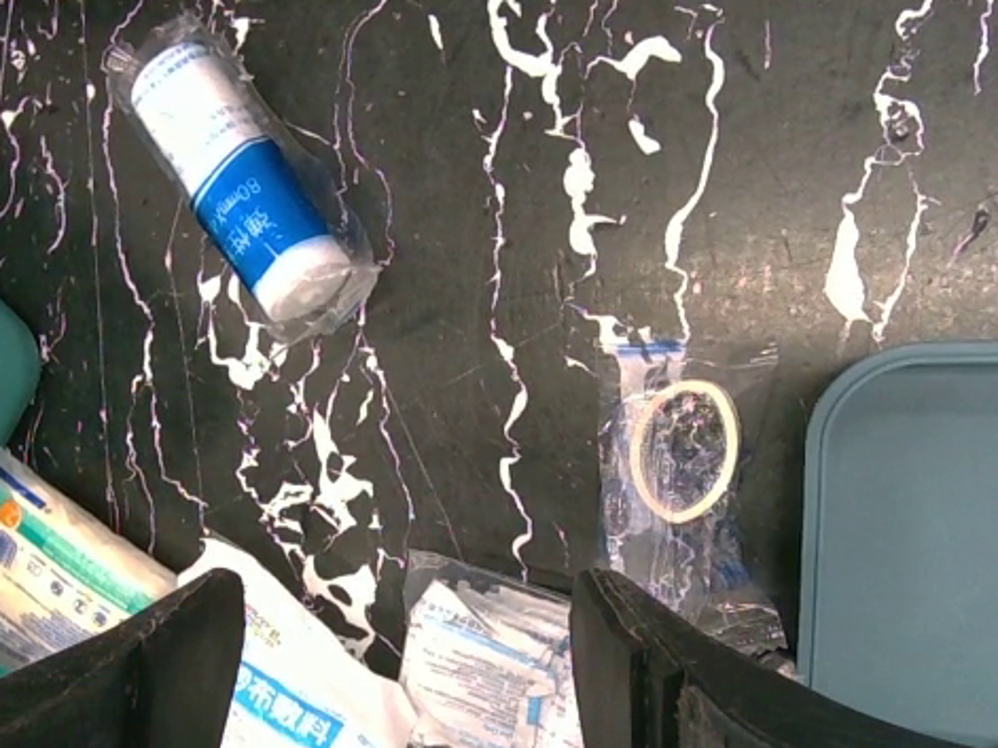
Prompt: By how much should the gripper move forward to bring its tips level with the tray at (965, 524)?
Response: Roughly 0.041 m ahead of the tips.

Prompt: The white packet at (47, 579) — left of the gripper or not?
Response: yes

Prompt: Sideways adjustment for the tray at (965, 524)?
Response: Probably 0.137 m to the right.

